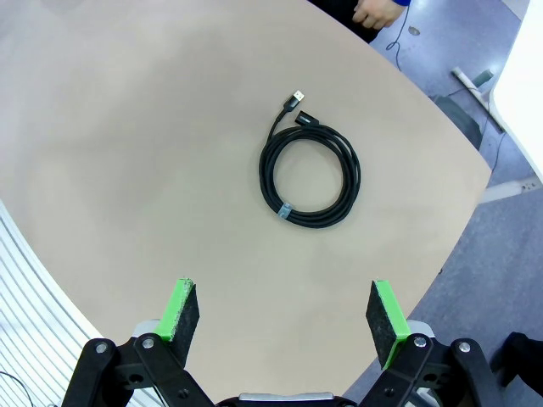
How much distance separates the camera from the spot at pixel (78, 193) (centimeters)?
Around 37.2 centimeters
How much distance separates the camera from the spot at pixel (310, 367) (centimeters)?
Around 37.1 centimeters
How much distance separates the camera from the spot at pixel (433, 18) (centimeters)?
Around 158.0 centimeters
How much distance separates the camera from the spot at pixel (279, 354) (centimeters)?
Around 37.0 centimeters
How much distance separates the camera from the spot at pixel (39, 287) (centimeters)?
Around 34.7 centimeters
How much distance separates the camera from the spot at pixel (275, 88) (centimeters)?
Around 42.1 centimeters
